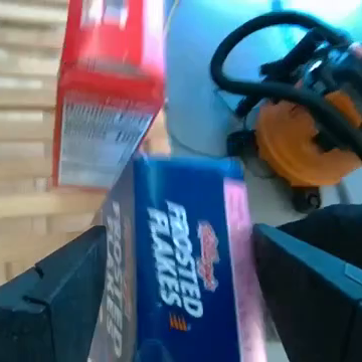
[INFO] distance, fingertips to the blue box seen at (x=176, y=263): 0.8 inches
